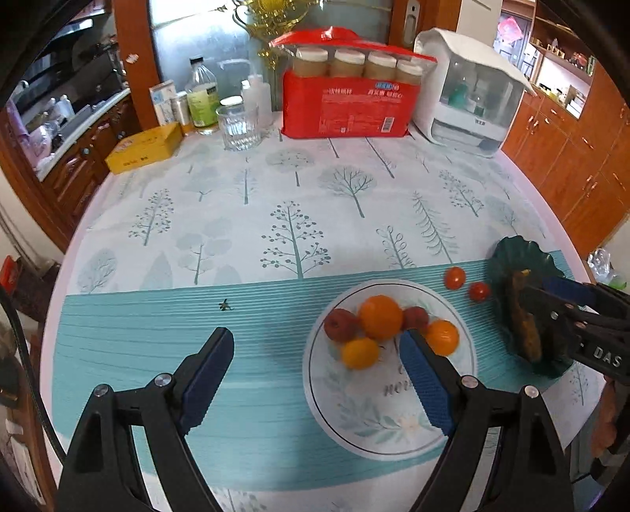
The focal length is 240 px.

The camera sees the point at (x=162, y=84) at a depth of 15 inches.
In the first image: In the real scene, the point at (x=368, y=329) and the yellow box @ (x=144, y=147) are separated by 21 inches, point to point.
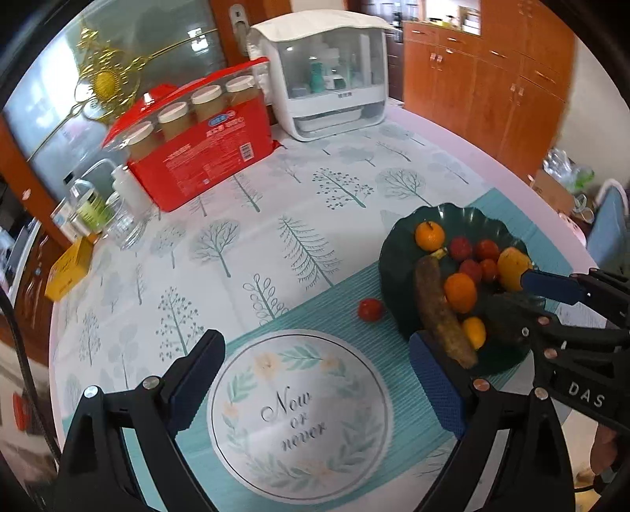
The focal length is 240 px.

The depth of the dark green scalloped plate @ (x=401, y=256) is 11 inches.
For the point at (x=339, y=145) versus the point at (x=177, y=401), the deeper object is the point at (x=339, y=145).
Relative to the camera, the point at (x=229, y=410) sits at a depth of 9 inches.
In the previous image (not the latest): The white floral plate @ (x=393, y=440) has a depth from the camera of 7 inches.
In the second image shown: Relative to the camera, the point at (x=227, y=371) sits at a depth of 10 inches.
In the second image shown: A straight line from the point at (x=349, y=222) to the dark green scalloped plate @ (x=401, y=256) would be 4 inches long.
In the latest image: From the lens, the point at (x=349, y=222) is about 14 inches away.
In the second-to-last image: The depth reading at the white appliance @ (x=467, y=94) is 14 inches.
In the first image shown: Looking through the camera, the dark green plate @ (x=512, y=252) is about 12 inches away.
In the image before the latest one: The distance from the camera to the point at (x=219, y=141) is 17 inches.
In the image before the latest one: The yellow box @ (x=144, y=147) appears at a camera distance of 15 inches.
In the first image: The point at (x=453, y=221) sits 13 inches from the camera.
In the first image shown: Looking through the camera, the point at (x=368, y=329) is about 9 inches away.
